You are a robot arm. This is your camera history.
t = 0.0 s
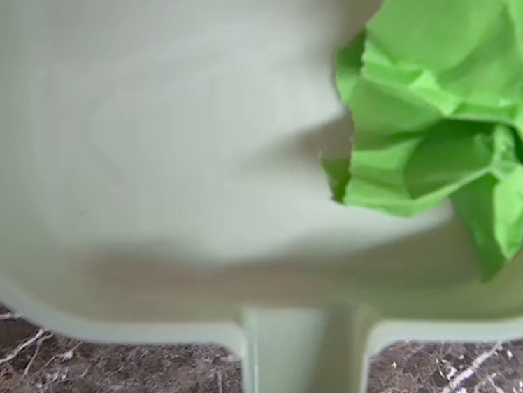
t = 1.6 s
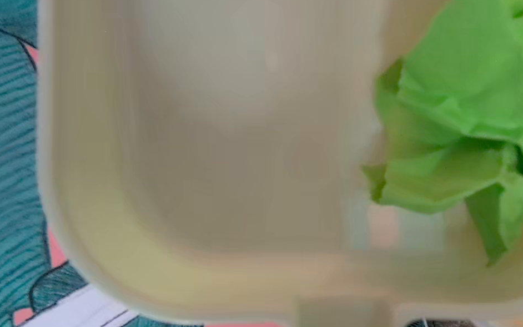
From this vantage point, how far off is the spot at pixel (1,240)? 327 mm
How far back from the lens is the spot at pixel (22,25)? 393 mm
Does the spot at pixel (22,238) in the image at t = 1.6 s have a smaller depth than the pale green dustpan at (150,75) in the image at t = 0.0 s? no
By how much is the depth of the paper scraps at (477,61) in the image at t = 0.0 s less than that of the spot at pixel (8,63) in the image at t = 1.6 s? 286 mm
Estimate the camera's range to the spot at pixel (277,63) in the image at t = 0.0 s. 104 mm
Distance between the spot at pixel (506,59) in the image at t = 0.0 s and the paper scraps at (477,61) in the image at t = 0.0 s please 5 mm
